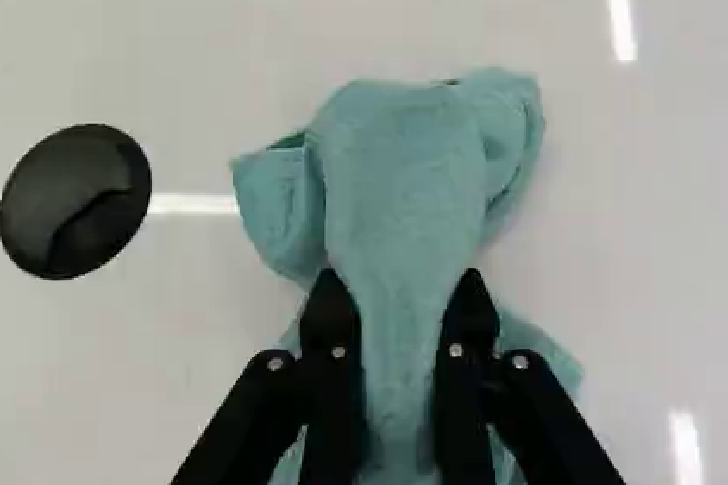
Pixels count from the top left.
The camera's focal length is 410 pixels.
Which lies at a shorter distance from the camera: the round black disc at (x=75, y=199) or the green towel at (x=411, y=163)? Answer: the green towel
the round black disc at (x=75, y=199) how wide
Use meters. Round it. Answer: 0.09 m
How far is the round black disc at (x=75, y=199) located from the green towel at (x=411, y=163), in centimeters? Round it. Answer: 21 cm
